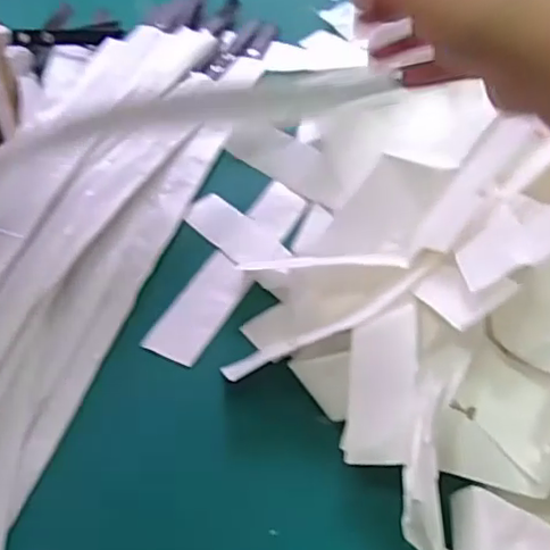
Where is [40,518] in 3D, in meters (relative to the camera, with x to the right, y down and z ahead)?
(-0.151, 0.156, 0.426)

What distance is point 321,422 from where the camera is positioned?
479 millimetres

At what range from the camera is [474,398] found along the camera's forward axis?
46.3 centimetres

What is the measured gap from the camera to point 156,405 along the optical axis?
49.9 centimetres

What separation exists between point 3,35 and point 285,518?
2.075ft

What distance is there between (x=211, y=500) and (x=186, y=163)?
0.37 m

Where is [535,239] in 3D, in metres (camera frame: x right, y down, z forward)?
(0.160, -0.021, 0.435)

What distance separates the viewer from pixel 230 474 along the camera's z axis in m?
0.46

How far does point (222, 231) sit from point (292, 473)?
0.27 m

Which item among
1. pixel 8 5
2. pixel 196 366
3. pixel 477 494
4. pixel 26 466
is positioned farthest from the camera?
pixel 8 5

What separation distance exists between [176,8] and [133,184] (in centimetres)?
39.4

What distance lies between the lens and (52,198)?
590mm

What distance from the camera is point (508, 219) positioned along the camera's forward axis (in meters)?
0.47

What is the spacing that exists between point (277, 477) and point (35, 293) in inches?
9.36

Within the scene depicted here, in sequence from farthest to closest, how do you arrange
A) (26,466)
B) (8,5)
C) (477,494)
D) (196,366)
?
(8,5) > (196,366) > (26,466) > (477,494)

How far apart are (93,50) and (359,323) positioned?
1.761 ft

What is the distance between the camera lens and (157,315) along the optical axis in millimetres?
560

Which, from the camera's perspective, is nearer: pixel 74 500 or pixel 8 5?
pixel 74 500

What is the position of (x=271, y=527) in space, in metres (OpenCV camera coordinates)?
(-0.002, 0.163, 0.434)

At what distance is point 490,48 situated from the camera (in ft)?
0.98

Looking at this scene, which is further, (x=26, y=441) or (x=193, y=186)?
(x=193, y=186)

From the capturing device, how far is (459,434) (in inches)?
17.24

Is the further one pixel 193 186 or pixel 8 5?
pixel 8 5
